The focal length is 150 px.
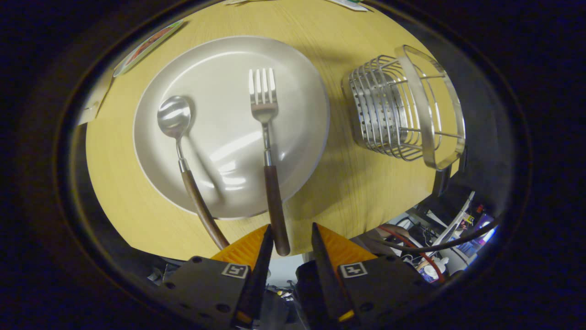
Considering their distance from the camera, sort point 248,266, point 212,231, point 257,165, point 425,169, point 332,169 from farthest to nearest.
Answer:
1. point 425,169
2. point 332,169
3. point 257,165
4. point 212,231
5. point 248,266

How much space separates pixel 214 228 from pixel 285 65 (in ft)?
0.617

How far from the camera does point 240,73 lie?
0.113m

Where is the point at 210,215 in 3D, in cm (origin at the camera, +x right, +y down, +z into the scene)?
(-8.0, 4.7, 11.8)

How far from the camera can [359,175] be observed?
0.569 ft

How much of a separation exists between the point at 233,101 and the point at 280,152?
0.076 metres

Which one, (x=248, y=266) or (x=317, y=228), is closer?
(x=248, y=266)

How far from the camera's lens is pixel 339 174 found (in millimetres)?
170

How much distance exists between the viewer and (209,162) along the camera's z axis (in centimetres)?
13.9

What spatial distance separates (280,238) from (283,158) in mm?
85

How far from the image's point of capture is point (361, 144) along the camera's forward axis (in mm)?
151

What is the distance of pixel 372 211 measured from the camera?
0.195 m

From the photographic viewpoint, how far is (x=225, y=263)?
63 mm

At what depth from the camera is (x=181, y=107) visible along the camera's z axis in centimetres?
11.0

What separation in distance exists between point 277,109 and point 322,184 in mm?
105

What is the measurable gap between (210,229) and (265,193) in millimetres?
68

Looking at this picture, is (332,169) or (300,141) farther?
(332,169)

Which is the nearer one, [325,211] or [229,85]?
[229,85]

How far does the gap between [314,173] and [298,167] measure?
0.126ft

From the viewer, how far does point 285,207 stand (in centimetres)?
17.4

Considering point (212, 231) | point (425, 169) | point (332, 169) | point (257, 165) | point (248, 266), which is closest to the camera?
point (248, 266)

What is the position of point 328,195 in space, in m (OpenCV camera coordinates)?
(0.039, 0.035, 0.176)

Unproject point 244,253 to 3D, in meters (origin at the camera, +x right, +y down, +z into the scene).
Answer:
(-0.036, 0.067, 0.086)
